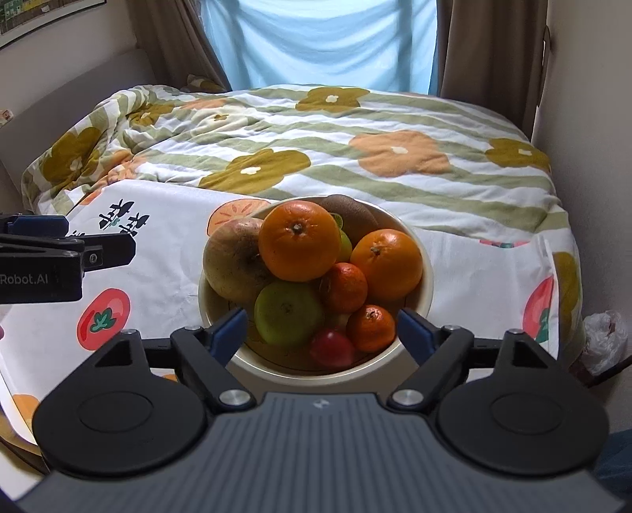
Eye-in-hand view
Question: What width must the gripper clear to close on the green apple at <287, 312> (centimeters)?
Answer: 5 centimeters

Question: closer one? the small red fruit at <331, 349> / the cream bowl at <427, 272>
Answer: the small red fruit

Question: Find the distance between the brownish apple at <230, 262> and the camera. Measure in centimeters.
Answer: 22 centimeters

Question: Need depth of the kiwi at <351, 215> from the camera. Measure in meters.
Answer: 0.27 meters

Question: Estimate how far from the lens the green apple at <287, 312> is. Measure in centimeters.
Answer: 20 centimeters

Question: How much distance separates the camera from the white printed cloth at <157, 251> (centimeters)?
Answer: 32 centimeters

